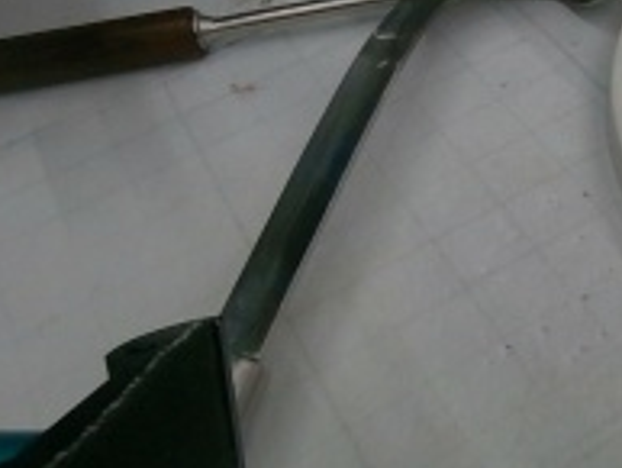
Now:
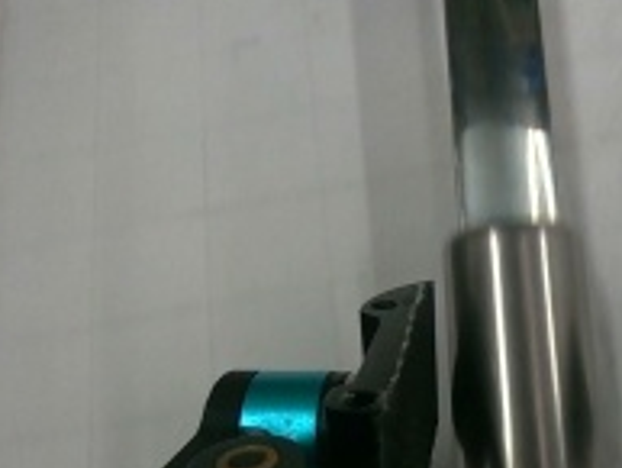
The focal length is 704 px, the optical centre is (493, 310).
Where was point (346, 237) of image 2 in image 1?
hidden
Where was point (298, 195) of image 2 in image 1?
hidden
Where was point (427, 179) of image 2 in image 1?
hidden
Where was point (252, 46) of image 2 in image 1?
[54, 323]
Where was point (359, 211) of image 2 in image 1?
hidden
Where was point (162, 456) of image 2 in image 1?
out of view
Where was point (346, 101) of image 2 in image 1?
hidden
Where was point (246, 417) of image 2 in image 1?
on the gripper
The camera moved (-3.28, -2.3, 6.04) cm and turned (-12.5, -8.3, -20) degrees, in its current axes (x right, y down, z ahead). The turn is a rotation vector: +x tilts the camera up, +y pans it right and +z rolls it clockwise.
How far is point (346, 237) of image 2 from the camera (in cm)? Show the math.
In image 1: hidden, so can't triangulate
Depth ≈ 13.6 cm
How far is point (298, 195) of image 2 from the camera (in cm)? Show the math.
In image 1: hidden, so can't triangulate
Depth ≈ 14.0 cm
